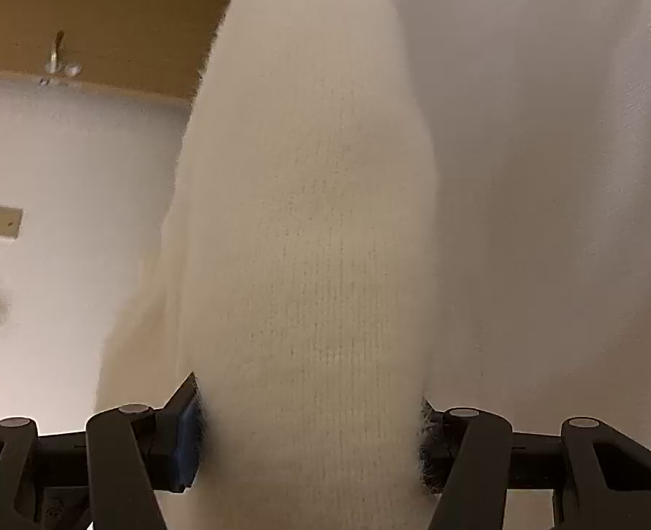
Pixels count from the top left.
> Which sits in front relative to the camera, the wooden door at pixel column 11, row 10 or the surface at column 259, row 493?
That's the surface at column 259, row 493.
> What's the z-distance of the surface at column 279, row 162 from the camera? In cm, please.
Somewhere near 11.7 centimetres.
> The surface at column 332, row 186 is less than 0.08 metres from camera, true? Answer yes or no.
No
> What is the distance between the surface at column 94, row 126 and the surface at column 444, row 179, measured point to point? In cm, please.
approx 154.3 centimetres
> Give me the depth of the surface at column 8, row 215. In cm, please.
It's 138.3 centimetres away.
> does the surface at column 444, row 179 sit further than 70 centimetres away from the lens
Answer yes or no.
No
